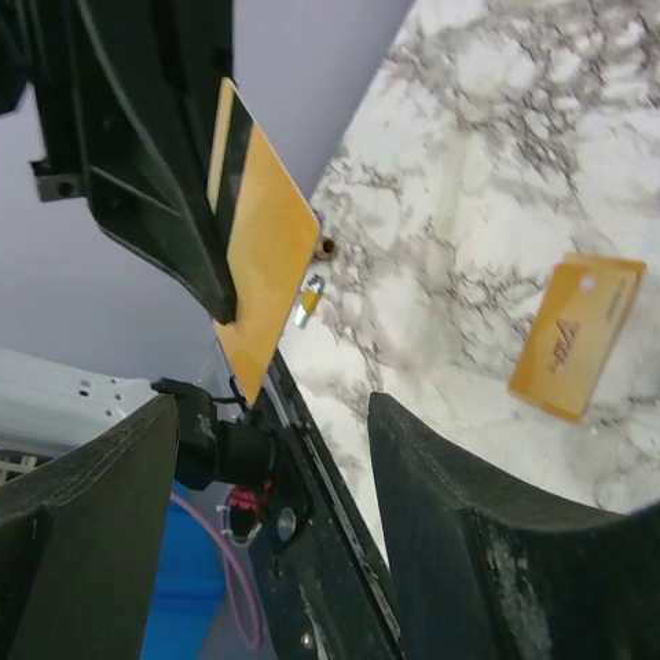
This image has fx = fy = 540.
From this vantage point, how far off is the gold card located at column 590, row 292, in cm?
31.6cm

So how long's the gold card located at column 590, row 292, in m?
0.096m

